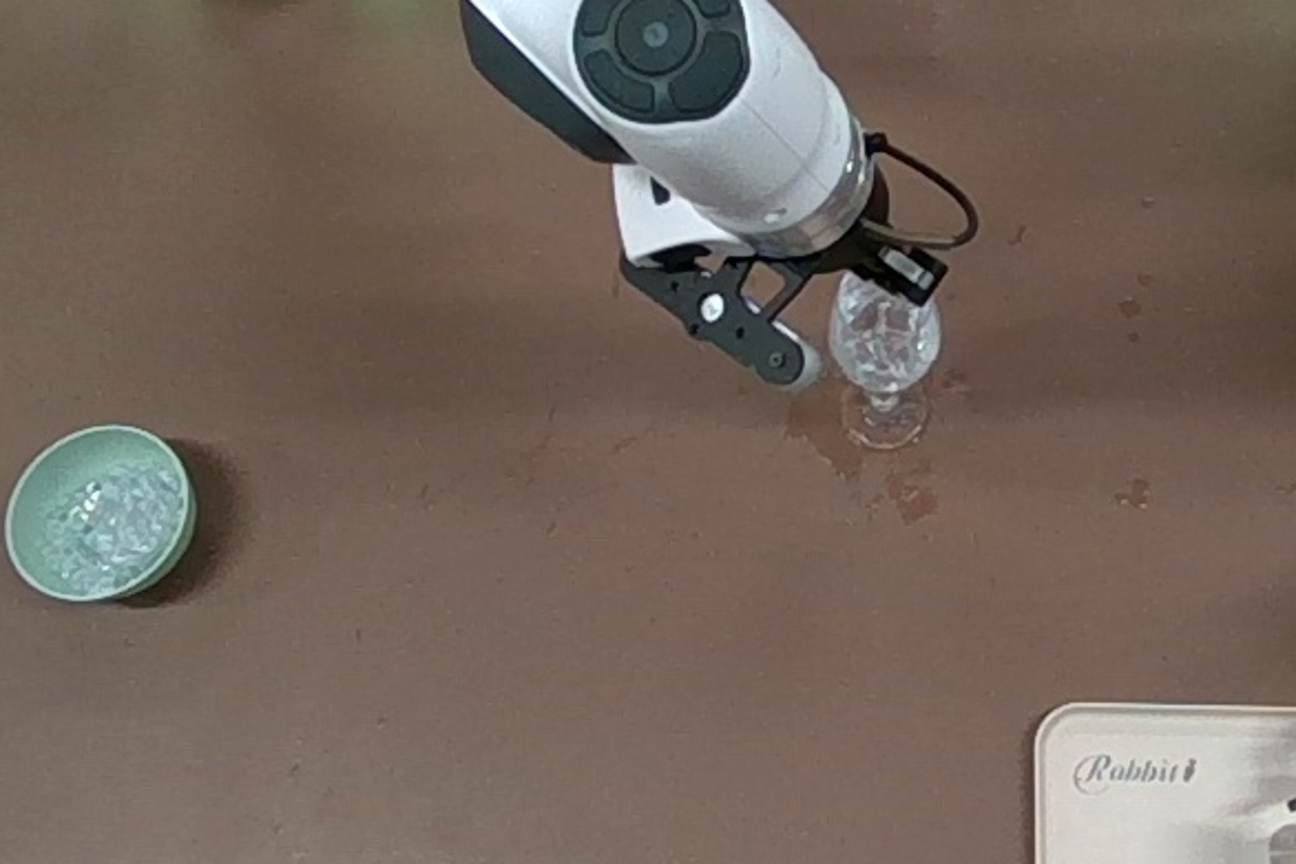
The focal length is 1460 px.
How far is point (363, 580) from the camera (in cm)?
110.8
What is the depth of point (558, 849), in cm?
103.7
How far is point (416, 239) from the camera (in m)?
1.21
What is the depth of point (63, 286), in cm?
119.9
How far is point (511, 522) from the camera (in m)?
1.12
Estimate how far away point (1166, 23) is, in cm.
126.5
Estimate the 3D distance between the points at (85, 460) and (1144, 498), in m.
0.81
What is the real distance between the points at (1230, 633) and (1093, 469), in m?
0.16
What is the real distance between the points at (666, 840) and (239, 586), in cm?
38.0
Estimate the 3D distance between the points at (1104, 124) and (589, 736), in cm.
65.2
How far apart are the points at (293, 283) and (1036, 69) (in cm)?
64.9
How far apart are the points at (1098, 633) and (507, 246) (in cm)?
56.9
